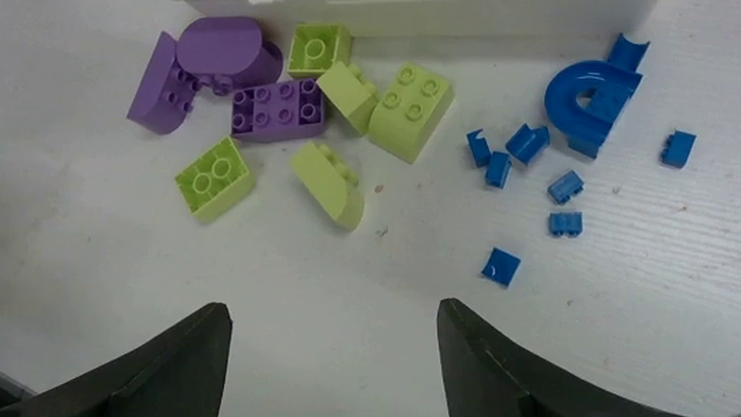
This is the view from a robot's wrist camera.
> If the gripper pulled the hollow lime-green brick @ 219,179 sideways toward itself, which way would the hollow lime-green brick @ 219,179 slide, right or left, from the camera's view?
right
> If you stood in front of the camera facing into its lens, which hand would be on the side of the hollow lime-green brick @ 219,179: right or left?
right
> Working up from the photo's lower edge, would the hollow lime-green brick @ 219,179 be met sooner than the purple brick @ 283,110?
yes
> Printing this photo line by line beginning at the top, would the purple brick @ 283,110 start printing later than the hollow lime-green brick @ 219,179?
no
